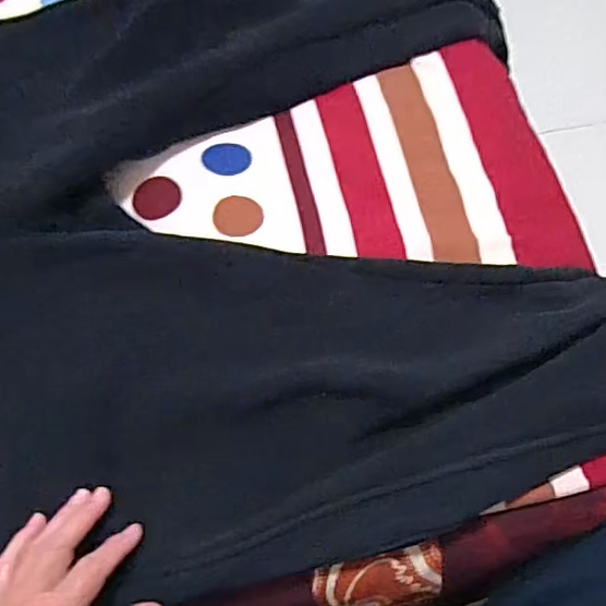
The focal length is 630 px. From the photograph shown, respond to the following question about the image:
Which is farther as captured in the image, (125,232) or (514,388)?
(125,232)

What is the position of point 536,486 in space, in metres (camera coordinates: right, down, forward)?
(0.170, 0.133, 0.428)

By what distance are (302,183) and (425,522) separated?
29.6cm

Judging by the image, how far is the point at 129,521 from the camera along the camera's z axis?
431mm

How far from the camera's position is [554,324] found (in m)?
0.45

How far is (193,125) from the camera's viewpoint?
582 mm

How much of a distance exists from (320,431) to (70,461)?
0.603 feet

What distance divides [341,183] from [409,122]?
8.5cm

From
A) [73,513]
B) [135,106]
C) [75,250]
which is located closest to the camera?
[73,513]

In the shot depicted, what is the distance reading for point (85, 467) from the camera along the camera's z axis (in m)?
0.45

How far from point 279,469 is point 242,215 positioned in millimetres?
219

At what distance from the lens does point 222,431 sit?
45.4 centimetres

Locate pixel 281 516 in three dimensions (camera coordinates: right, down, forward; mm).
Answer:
(-14, 148, 418)

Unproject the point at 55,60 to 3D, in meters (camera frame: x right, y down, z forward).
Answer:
(-0.218, -0.211, 0.616)

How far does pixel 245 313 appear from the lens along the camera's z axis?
0.50 meters

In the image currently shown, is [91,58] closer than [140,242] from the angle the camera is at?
No

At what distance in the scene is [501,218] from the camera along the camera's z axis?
0.52 metres

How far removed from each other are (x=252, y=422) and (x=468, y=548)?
0.18 m

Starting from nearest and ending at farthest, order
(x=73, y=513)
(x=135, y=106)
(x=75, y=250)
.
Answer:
(x=73, y=513) → (x=75, y=250) → (x=135, y=106)

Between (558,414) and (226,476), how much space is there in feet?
0.80

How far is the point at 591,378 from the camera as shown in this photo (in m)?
0.45

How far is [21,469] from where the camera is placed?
1.516ft

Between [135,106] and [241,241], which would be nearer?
[241,241]
